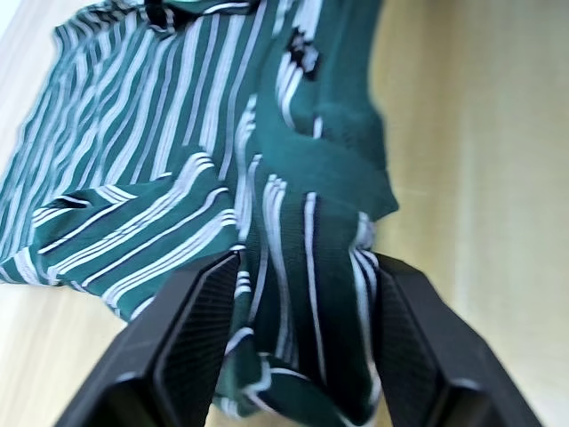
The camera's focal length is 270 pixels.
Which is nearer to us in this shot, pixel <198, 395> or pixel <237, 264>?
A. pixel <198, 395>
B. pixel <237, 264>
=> A.
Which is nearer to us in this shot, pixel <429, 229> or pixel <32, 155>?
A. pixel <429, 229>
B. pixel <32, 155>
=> A.
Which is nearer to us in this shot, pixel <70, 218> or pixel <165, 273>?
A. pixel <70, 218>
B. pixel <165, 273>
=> B.
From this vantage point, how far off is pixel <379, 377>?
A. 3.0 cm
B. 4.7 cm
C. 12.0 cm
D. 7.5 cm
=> D.
